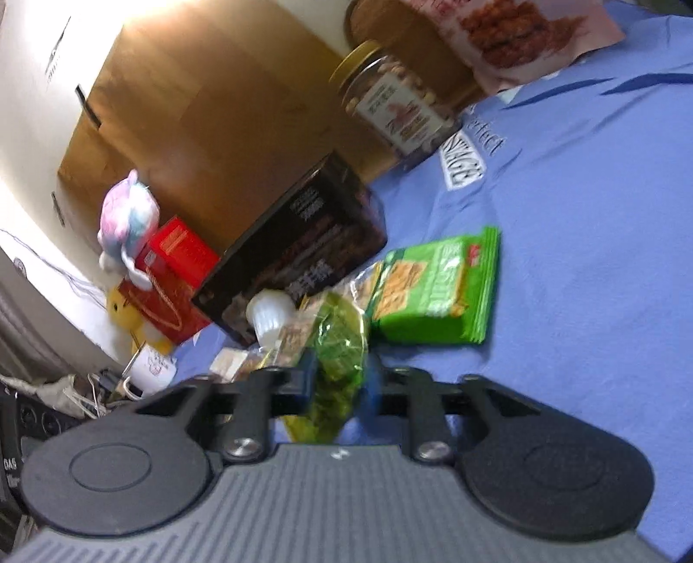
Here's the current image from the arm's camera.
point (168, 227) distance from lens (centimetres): 54
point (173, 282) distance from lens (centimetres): 53
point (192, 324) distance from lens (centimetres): 59
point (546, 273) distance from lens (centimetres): 13
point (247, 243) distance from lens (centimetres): 28
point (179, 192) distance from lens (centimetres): 56
